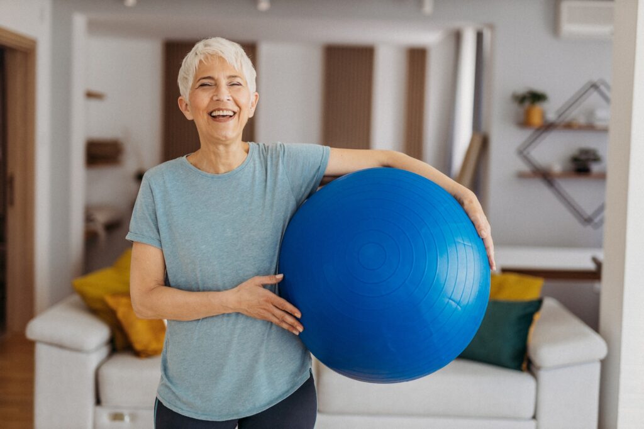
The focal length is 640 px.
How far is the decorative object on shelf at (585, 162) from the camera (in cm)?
475.8
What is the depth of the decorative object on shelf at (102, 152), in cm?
560.5
